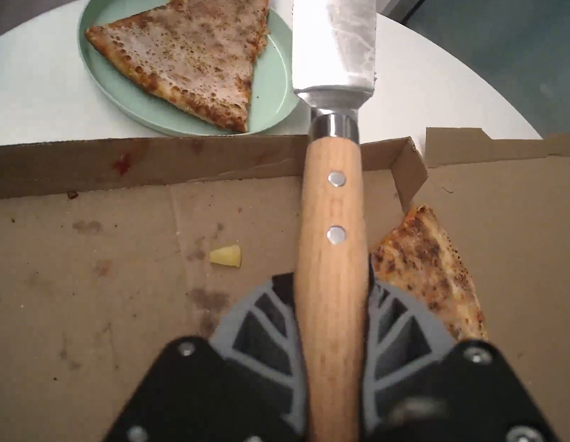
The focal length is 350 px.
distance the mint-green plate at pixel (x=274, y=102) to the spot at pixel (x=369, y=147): 91mm
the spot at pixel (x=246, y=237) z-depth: 247mm
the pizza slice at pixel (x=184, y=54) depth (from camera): 261mm
